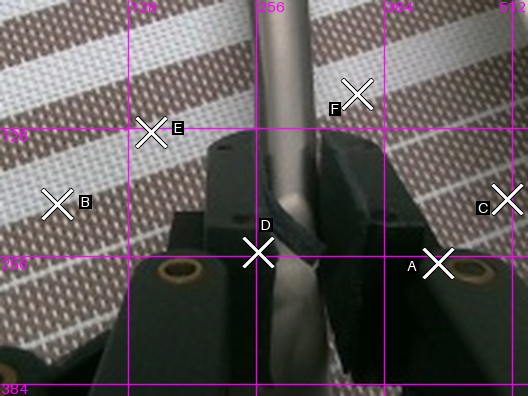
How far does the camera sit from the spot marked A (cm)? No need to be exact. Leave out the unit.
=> 8
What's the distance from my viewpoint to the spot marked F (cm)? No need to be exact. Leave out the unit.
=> 13
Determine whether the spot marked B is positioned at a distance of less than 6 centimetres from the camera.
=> nope
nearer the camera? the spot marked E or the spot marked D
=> spot marked D
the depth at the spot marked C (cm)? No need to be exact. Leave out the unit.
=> 13
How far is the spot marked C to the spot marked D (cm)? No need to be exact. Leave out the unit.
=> 8
